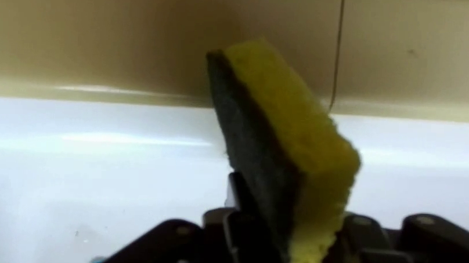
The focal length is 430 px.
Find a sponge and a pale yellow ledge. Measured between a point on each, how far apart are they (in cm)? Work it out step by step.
Sponge: at (293, 157), depth ≈ 9.6 cm
Pale yellow ledge: at (443, 55), depth ≈ 17.1 cm
Offset across the image ≈ 9.0 cm
Depth offset = 17.1 - 9.6 = 7.5 cm
Distance = √(offset across the image² + depth offset²) = √(9.0² + 7.5²) = 11.7 cm
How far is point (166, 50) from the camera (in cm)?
16.6
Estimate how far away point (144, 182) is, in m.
0.348
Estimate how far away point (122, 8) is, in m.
0.163
